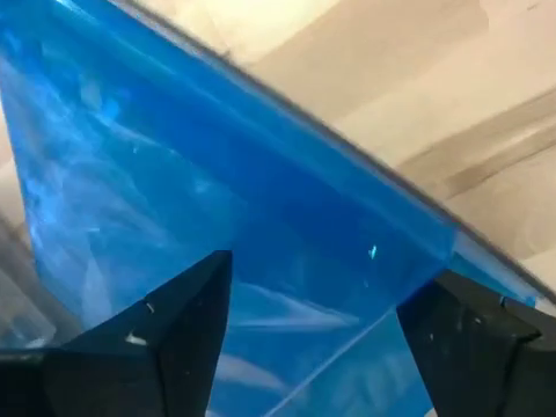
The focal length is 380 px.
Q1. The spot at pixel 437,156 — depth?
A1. 0.153 metres

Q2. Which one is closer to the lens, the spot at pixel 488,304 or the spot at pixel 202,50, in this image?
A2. the spot at pixel 488,304

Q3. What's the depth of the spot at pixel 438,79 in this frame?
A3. 0.149 metres

